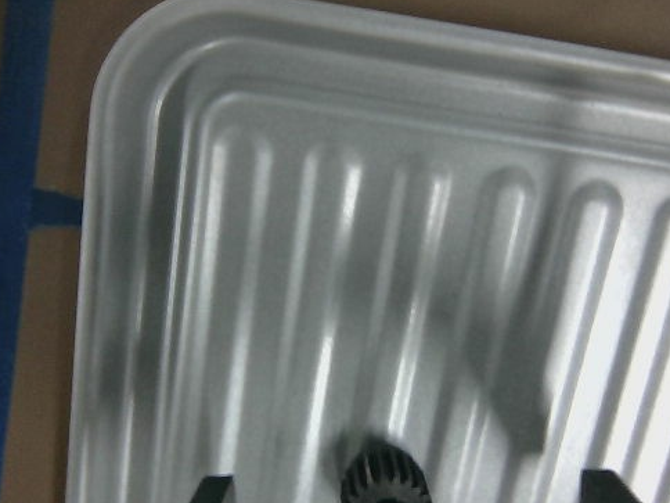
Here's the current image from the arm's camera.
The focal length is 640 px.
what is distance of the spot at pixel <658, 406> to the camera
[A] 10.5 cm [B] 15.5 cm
[B] 15.5 cm
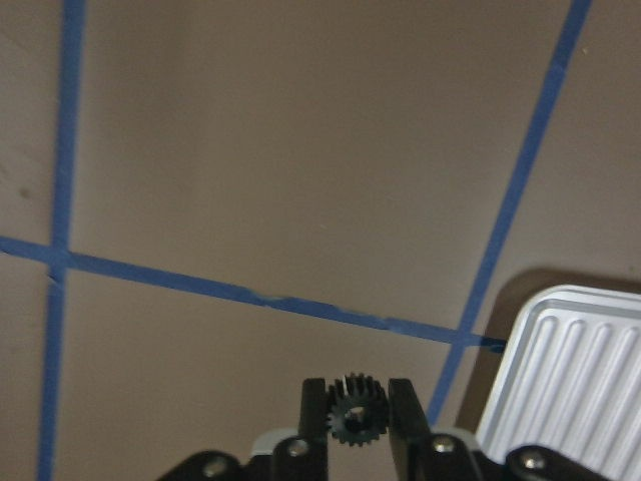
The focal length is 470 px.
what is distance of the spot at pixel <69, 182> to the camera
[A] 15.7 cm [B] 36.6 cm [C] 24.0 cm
[C] 24.0 cm
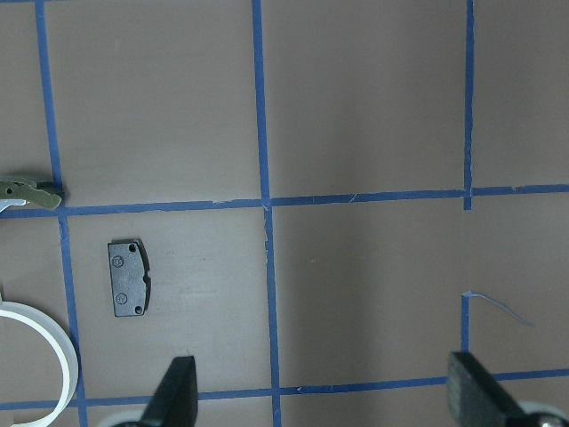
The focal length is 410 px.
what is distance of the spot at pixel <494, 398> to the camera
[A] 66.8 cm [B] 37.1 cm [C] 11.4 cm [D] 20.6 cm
[C] 11.4 cm
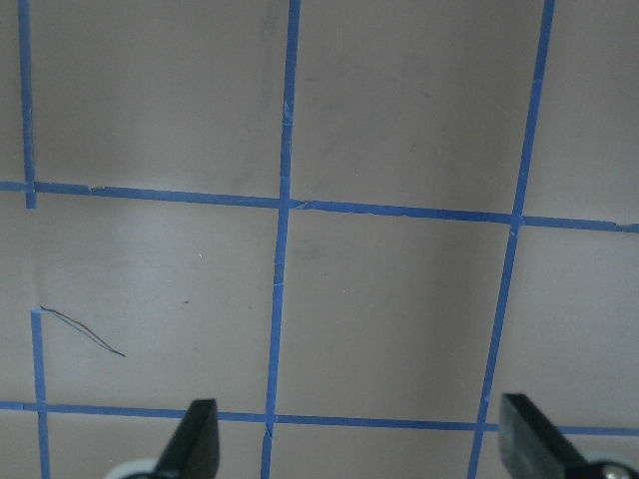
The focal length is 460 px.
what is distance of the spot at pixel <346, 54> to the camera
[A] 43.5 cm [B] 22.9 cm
[A] 43.5 cm
